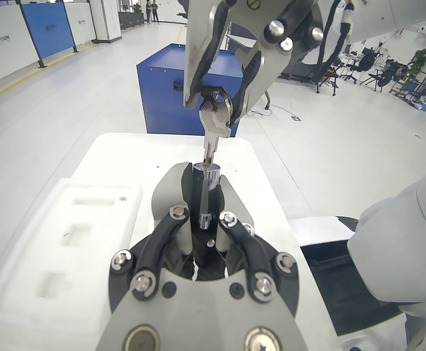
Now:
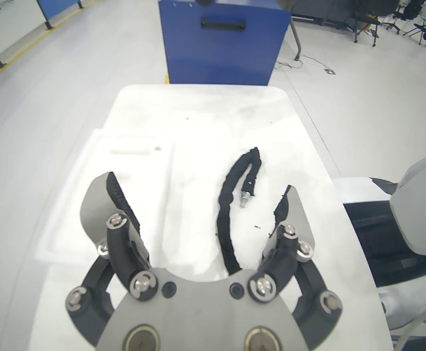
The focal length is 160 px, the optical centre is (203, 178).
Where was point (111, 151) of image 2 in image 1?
[75, 201]
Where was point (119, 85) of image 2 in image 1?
[103, 125]
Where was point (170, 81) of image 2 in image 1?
[147, 131]
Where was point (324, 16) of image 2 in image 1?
[290, 72]
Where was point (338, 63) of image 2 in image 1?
[304, 111]
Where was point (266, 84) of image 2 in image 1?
[233, 136]
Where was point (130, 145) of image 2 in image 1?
[96, 195]
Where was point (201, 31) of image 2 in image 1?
[175, 92]
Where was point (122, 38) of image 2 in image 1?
[112, 83]
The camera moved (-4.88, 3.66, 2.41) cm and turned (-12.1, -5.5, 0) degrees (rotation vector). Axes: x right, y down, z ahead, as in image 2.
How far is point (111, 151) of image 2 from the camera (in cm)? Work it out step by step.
Match in image 1: (75, 201)
Lens distortion: too large to triangulate
Depth by eye ≈ 36.8 cm
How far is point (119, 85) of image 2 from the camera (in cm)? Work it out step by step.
Match in image 1: (103, 125)
Lens distortion: small
Without the rotation = (103, 125) rotated by (12.1, 5.5, 0) degrees = (115, 88)
Parallax in x = 115 − 119 = -4 px, too small to triangulate
Depth by eye ≈ 162.1 cm
